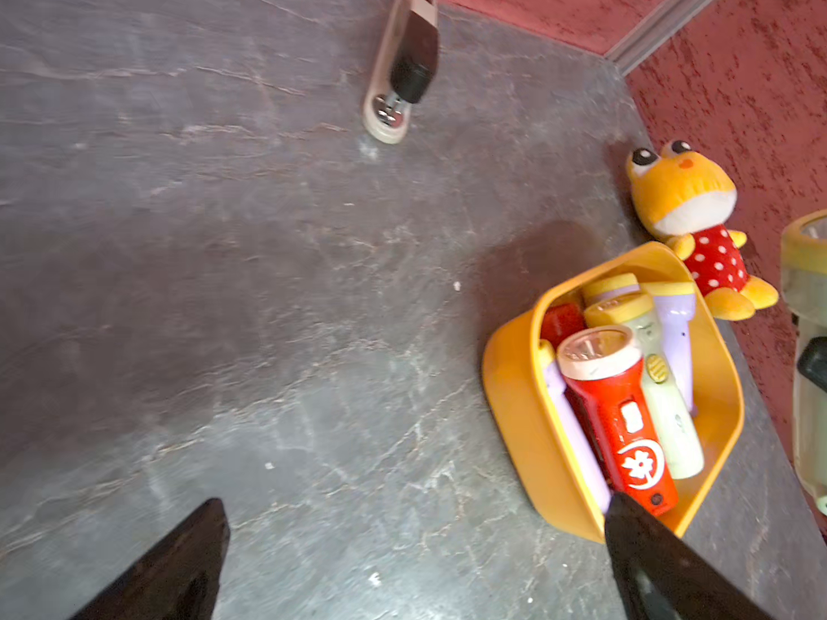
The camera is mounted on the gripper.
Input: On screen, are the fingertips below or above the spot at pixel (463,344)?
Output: below
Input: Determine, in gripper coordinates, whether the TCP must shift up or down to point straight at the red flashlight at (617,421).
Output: down
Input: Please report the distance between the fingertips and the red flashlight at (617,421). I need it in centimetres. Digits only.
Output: 18.8
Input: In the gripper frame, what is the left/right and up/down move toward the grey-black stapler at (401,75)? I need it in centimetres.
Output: 1.0 left; 9.8 up
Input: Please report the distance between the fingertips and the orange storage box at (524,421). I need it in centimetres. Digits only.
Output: 15.6
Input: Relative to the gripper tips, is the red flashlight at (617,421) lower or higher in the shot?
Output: higher
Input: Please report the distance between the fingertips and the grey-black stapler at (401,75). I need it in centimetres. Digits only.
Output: 25.2
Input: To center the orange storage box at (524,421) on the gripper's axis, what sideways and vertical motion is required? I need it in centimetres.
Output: 6.7 right; 8.1 down
